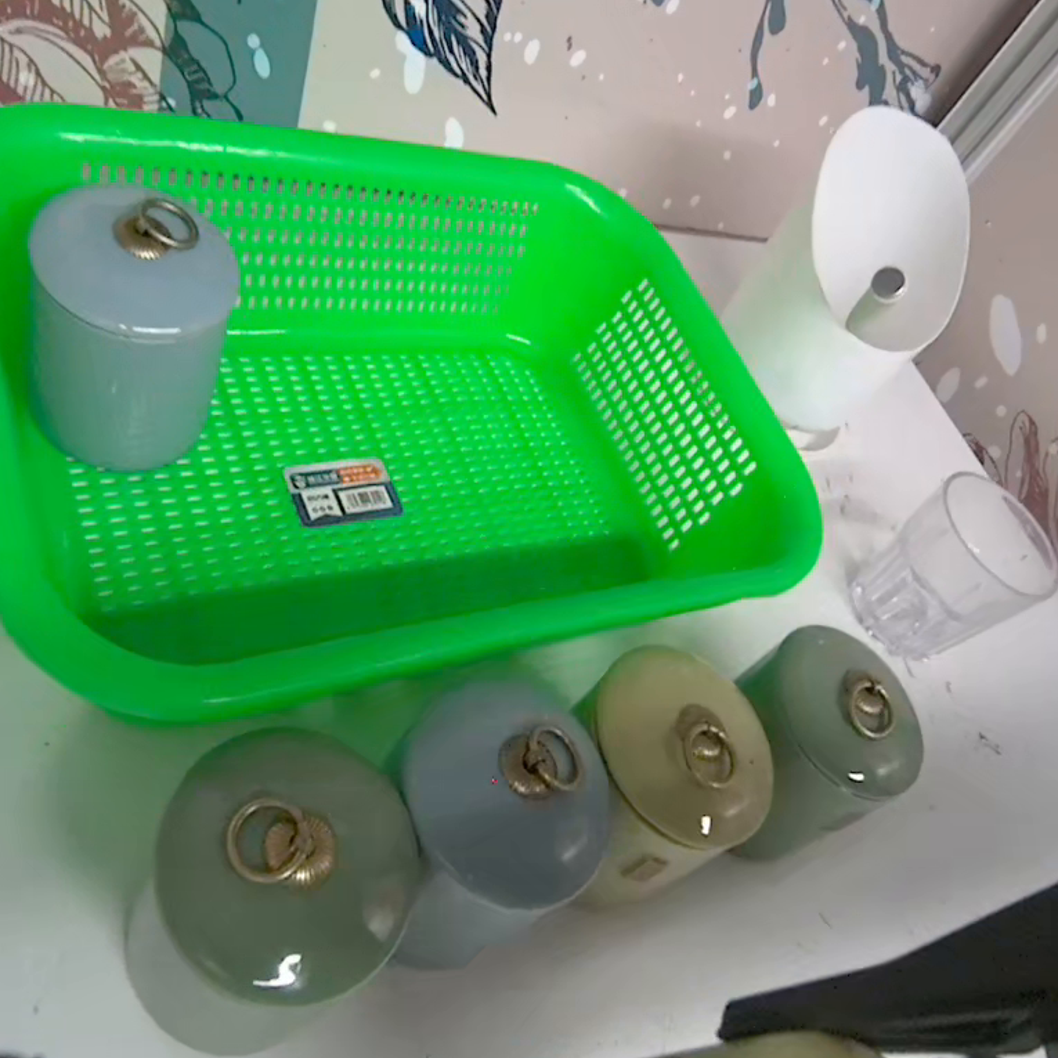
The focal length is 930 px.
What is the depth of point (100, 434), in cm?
39.8
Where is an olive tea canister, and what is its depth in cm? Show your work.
Position in the image: (274, 906)
Edge pixels: (156, 849), (393, 947)
Size in pixels = sqrt((393 - 156)^2 + (947 - 849)^2) = 256 px
Physical size: about 7.3 cm
Depth = focal length * physical size / size in pixels = 930 * 7.3 / 256 = 26.5 cm
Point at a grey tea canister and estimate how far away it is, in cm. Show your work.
Position in the image: (136, 273)
Edge pixels: (30, 330), (225, 325)
Size in pixels = sqrt((225 - 30)^2 + (330 - 325)^2) = 195 px
Physical size: about 7.5 cm
Depth = focal length * physical size / size in pixels = 930 * 7.5 / 195 = 35.8 cm
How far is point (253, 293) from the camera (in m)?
0.48
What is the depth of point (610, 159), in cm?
73.9
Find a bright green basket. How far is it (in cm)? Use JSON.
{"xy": [476, 335], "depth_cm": 56.8}
